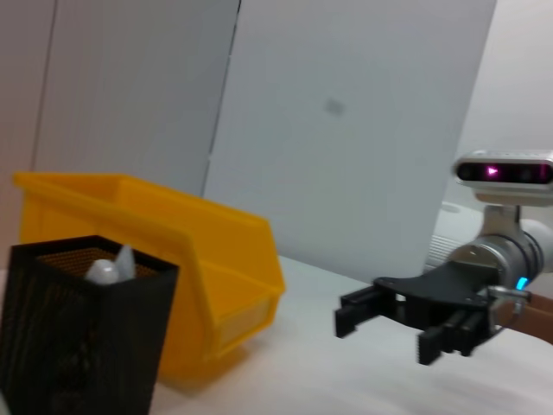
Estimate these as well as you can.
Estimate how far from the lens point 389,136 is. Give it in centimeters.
~86.1 centimeters

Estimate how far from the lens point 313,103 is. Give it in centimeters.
~88.9 centimeters

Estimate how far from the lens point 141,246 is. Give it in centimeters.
~41.5 centimeters

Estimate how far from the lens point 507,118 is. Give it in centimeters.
~266.8 centimeters

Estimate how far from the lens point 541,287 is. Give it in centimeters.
~269.4 centimeters

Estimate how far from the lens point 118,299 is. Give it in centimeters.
~28.9 centimeters

